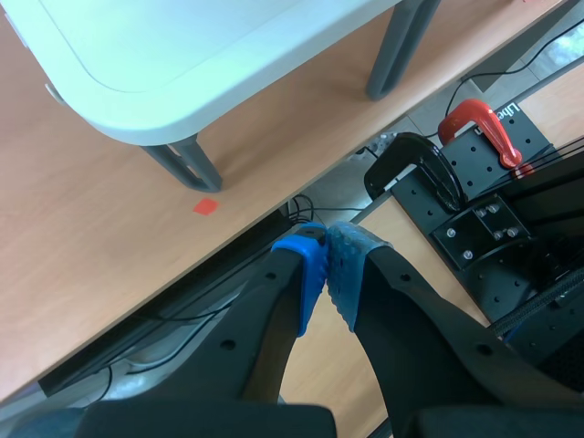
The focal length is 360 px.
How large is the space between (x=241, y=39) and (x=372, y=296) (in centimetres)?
19.0

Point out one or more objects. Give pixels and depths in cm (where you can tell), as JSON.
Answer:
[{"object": "red clamp", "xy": [484, 128], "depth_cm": 42.1}, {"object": "table leg", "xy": [183, 164]}]

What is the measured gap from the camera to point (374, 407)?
1.322 feet

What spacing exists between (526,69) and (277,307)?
4.973 ft

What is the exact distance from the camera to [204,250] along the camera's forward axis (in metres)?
0.431

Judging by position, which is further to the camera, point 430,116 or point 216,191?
point 430,116

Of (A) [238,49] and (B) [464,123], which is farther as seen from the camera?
(B) [464,123]

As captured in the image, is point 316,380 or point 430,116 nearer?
point 316,380

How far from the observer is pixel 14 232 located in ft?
1.411

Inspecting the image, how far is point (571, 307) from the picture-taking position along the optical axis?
394mm

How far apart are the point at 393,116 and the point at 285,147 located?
143 mm

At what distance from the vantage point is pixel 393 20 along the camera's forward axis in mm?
305

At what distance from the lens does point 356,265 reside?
110 mm

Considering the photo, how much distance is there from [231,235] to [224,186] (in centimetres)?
6.1

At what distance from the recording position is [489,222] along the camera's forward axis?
39.1 cm

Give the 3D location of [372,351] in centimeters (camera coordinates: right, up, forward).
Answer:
(2.2, -3.6, 10.3)

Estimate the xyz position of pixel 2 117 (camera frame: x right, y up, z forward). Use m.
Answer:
(-0.370, 0.138, 0.449)

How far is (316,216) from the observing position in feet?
3.337
